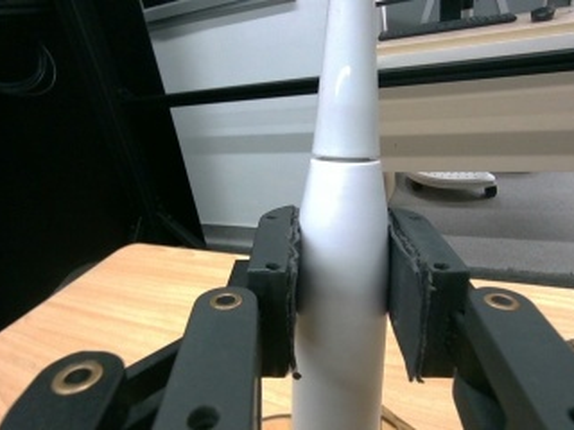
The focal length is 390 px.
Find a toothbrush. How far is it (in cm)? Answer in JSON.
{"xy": [339, 269], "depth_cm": 9.4}
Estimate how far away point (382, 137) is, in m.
1.285
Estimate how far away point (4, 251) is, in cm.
115.6
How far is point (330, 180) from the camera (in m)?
0.094
